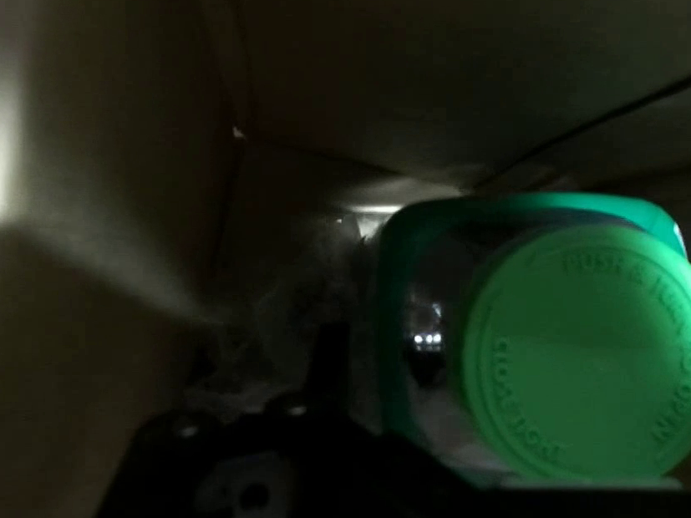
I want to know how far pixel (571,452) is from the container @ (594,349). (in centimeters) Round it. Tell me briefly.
Straight line: 2cm.
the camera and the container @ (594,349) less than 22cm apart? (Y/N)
Y
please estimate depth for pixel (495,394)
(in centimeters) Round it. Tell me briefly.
The camera is 12cm from pixel (495,394).
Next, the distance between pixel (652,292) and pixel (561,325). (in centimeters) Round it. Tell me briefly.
I get 2cm.
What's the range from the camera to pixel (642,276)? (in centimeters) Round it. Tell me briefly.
That's 12cm.
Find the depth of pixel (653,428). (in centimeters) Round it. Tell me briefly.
12cm from the camera.
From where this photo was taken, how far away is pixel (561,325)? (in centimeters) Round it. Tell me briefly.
I'd say 12cm.
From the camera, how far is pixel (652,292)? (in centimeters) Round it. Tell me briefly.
I'd say 12cm.
